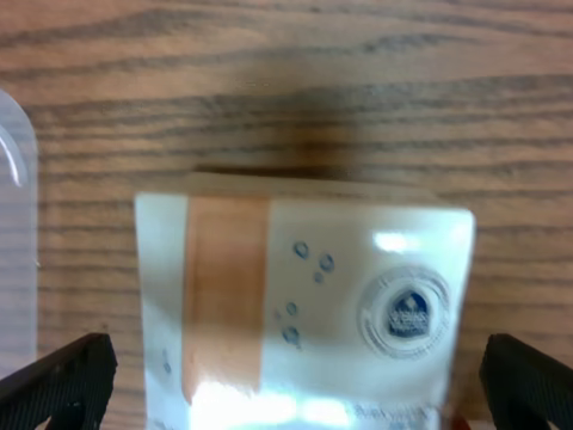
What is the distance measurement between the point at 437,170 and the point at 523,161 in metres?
0.027

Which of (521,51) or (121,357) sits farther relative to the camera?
(121,357)

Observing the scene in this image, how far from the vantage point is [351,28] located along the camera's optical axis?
113 millimetres

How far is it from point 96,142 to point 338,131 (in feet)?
0.252

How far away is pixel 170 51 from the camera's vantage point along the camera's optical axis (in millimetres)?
117

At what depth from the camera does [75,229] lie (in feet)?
0.427

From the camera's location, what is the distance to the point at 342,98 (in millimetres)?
117

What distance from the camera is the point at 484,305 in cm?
12.9

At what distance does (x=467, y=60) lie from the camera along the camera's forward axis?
0.371 ft

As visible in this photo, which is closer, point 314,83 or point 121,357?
point 314,83

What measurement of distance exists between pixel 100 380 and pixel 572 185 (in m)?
0.145

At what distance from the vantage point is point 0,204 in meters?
0.128

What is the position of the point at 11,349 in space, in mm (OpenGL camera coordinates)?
(-100, -49, -141)

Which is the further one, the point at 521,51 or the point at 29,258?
the point at 29,258

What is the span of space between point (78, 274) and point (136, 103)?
6.2cm

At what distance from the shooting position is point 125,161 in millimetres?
125

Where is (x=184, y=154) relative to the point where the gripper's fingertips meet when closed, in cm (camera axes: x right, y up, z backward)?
(-3.4, 5.4, -2.8)

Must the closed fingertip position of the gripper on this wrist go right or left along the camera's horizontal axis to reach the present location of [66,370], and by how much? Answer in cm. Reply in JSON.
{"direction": "left", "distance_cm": 4.6}

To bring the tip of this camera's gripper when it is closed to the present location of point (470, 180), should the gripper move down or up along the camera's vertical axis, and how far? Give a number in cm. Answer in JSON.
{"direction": "up", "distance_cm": 4.5}

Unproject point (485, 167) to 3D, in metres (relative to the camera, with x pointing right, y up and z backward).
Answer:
(0.062, 0.015, -0.119)

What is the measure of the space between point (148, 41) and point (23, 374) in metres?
0.093

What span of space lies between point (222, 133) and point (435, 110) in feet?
0.215

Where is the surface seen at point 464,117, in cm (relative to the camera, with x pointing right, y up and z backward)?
(5.4, 3.0, -11.7)

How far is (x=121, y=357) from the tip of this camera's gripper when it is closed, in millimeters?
77

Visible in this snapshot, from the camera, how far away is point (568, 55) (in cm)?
11.1
